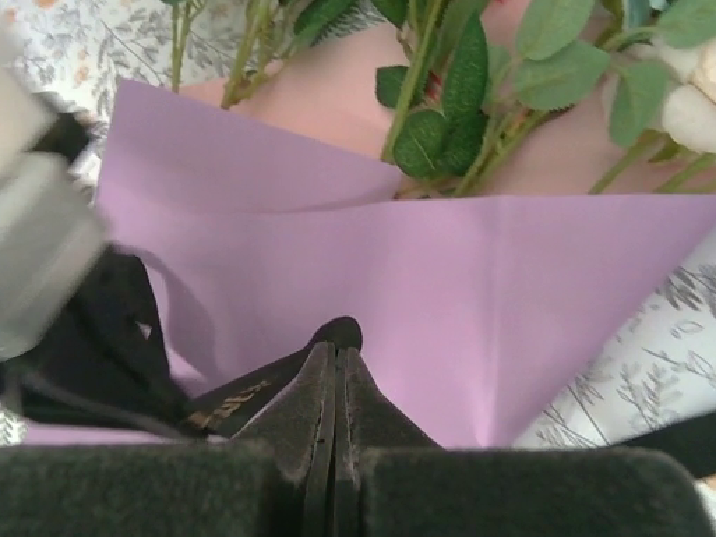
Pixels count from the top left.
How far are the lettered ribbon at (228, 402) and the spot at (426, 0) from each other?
The spot at (426, 0) lies at a distance from the lettered ribbon at (228, 402) of about 242 millimetres.

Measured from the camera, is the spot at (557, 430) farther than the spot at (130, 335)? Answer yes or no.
Yes.

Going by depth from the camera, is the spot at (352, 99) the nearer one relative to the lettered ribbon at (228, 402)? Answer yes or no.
No.

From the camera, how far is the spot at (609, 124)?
Measured from the camera, the spot at (609, 124) is 246 millimetres away.

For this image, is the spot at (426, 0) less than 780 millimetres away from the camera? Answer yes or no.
Yes.

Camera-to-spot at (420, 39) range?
The depth of the spot at (420, 39) is 304 millimetres.

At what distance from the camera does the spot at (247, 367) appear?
The photo places the spot at (247, 367) at a depth of 286 millimetres.

